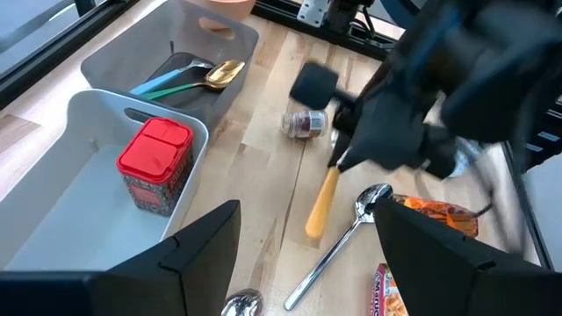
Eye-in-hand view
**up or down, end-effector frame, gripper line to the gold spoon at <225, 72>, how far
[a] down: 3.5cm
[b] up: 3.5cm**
[b] up: 3.5cm

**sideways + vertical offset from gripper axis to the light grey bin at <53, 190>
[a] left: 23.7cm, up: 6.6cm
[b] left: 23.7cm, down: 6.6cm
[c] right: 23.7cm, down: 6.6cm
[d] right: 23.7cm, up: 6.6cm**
[b] left: 23.7cm, down: 6.6cm

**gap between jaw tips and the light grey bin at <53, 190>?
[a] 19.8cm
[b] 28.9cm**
[b] 28.9cm

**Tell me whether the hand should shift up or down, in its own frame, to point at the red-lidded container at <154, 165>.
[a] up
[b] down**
[b] down

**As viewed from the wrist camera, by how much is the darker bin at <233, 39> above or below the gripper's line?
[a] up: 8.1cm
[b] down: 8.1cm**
[a] up: 8.1cm

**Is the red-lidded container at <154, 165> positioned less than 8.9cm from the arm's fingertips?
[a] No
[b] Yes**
[a] No

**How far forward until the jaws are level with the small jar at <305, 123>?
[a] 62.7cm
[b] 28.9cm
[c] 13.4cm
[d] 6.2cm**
[b] 28.9cm

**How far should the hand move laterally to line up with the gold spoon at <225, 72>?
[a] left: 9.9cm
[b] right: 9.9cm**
[a] left: 9.9cm

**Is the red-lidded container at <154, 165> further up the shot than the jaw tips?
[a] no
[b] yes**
[b] yes

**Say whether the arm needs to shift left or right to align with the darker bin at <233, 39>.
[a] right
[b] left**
[b] left

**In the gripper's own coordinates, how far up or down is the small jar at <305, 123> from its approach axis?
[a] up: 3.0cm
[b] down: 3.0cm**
[b] down: 3.0cm

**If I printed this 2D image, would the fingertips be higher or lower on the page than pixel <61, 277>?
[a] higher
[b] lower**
[a] higher

